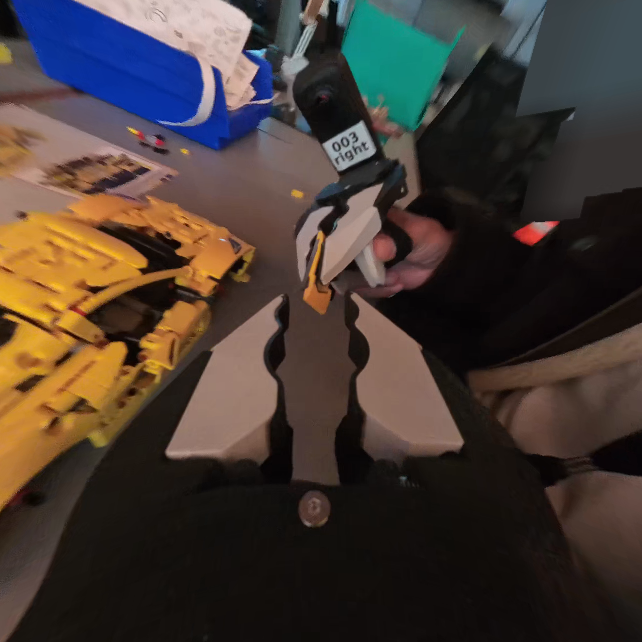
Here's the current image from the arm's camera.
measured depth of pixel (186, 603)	39 millimetres
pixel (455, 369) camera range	262 millimetres
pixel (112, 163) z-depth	315 millimetres
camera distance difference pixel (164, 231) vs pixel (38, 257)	79 millimetres
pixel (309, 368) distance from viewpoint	228 millimetres
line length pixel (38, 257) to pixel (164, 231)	90 millimetres
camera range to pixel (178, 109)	388 millimetres
